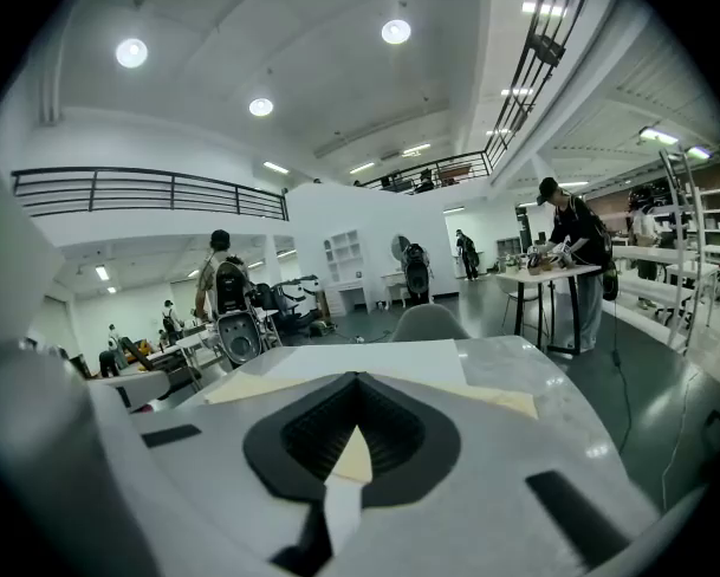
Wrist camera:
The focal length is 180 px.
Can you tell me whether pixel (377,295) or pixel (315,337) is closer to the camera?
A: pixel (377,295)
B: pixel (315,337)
B: pixel (315,337)

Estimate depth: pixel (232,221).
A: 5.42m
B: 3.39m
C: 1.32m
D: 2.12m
B: 3.39m

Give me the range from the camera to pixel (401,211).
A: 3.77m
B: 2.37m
A: 3.77m

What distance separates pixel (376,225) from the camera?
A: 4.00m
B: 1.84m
A: 4.00m

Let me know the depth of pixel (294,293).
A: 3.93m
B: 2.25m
A: 3.93m

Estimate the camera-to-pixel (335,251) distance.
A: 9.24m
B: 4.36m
B: 4.36m

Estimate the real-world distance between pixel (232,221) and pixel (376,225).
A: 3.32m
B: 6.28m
A: 3.32m

